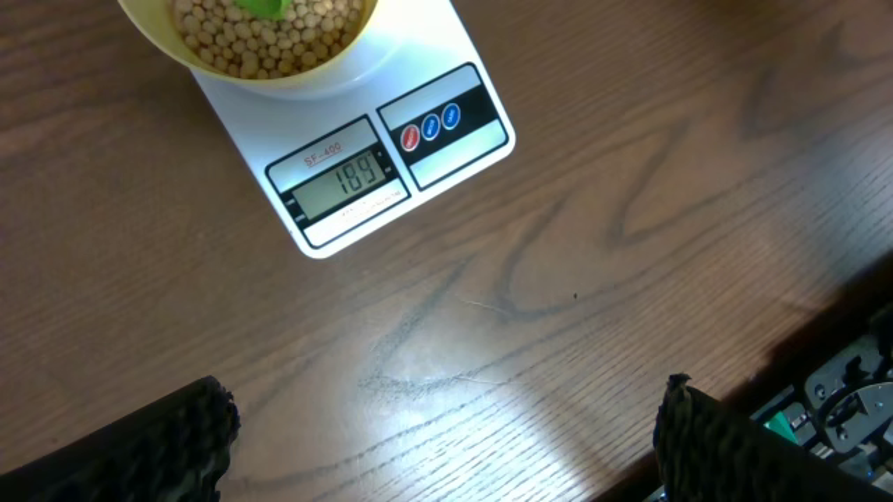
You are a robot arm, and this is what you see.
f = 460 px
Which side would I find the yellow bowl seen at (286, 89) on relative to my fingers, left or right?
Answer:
left
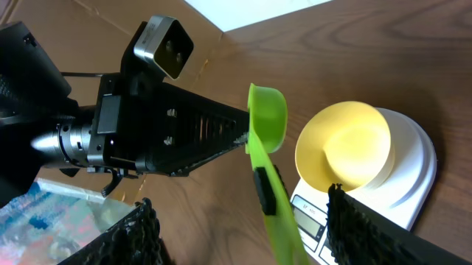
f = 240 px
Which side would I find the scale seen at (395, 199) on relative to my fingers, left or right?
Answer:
right
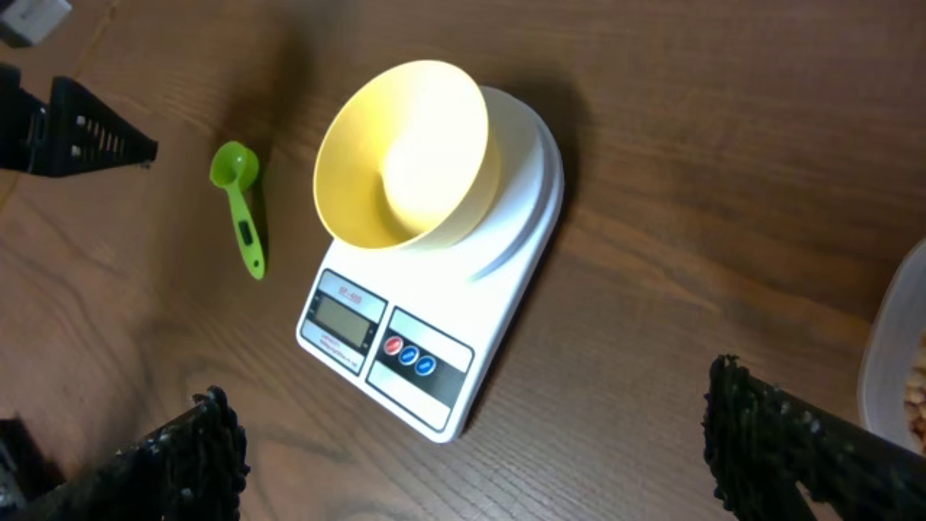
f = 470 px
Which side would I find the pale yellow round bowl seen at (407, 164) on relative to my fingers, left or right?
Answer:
left
